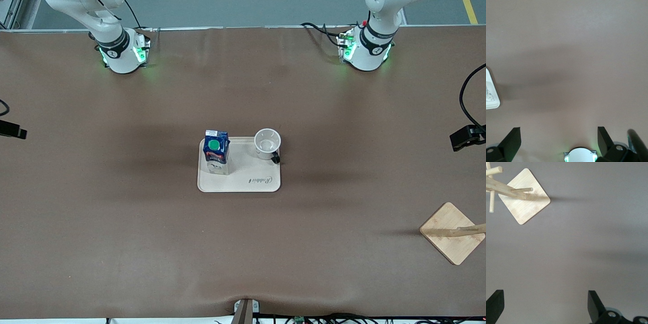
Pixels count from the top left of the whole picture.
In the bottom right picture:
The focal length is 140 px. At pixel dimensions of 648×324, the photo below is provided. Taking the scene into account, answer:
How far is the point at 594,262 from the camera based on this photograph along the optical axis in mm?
582

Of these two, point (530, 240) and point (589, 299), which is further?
point (530, 240)

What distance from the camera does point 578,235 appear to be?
56.8 centimetres

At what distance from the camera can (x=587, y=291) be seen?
0.606 m

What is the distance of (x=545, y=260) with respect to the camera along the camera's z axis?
1.956ft

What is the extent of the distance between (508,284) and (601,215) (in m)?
0.503

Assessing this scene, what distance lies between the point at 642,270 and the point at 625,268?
6.2 centimetres

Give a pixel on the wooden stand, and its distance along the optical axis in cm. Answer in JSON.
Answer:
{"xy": [524, 196], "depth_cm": 52.4}

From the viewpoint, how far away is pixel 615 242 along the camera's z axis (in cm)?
56.2

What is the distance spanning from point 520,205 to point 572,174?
22.9 centimetres

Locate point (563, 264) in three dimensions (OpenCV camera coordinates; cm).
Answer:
(-1.5, 8.9, 59.3)

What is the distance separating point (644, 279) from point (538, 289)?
0.435 meters

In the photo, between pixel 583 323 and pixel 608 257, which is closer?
pixel 608 257

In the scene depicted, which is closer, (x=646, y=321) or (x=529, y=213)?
(x=646, y=321)

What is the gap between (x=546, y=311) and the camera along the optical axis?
63.8cm

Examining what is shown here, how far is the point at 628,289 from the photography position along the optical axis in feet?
1.937

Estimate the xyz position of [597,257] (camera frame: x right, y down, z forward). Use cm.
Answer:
(12.0, 6.0, 57.8)

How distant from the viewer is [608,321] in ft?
0.325
